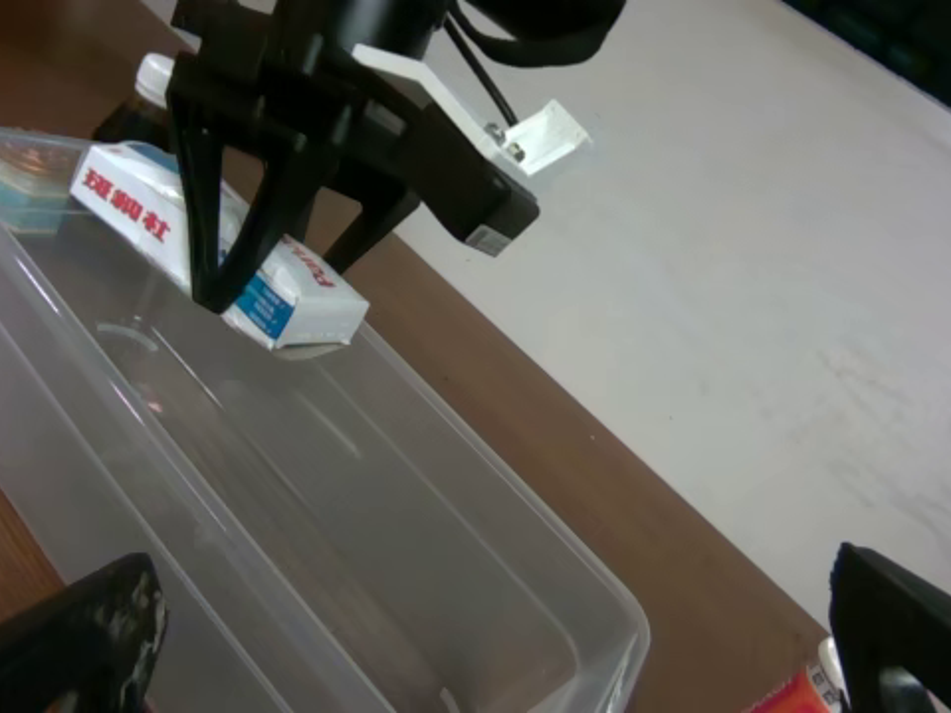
Operator: I'd like the distance from the camera to the container at (385, 585). (Unit: metres)
Robot: 0.315
Operator: How far to the left or right of where the gripper is pointing is the container at (385, 585) in metres?
Robot: 0.045 to the left
